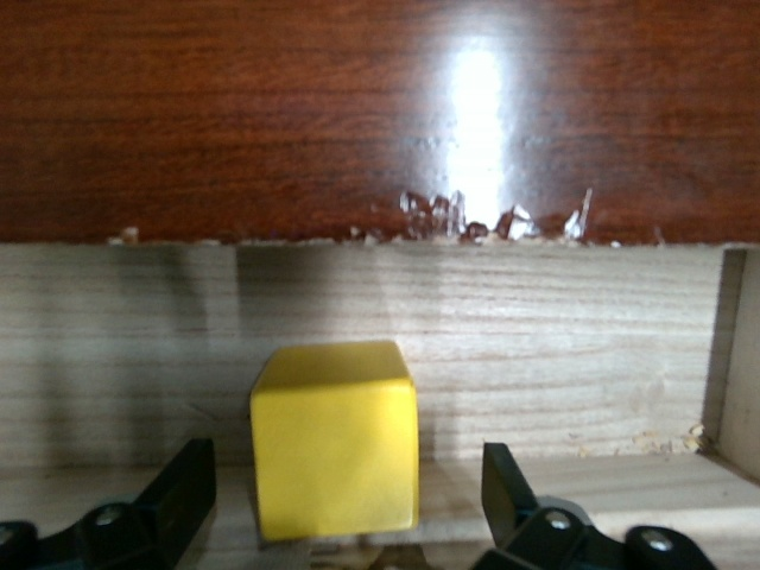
Q: How far laterally do the gripper fingers have to travel to be aligned with the yellow block?
A: Left by 4 mm
